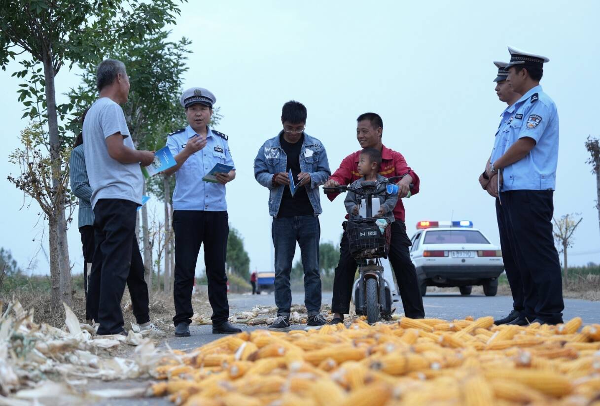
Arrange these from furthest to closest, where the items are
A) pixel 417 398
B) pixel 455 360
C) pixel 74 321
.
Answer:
pixel 74 321 → pixel 455 360 → pixel 417 398

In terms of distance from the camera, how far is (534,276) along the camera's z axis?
591cm

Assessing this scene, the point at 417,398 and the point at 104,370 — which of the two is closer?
the point at 417,398

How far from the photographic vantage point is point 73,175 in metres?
7.11

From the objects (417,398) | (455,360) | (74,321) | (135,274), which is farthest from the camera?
(135,274)

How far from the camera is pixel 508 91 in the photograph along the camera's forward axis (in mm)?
6996

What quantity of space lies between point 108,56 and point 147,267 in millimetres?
5170

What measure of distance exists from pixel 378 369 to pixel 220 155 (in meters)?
4.34

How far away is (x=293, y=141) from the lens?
7469 millimetres

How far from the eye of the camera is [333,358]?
352cm

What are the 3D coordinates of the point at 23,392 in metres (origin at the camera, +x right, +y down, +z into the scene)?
(-1.28, 0.88, 3.07)

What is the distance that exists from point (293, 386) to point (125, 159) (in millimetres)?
3489

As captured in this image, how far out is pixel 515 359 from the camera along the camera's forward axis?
3283mm

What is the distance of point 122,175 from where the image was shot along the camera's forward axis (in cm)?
589

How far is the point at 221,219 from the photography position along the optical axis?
689cm

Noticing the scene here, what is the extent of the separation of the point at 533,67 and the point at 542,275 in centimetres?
205

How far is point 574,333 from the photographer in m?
4.64

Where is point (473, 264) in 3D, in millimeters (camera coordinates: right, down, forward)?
(4657, 1647, 17734)

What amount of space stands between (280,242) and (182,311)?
132cm

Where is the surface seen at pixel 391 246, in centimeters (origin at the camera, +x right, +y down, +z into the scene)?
(98, 47, 711)

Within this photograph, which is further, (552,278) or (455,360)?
(552,278)

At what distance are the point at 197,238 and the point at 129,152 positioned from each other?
1.38 metres

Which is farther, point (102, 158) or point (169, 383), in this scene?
point (102, 158)
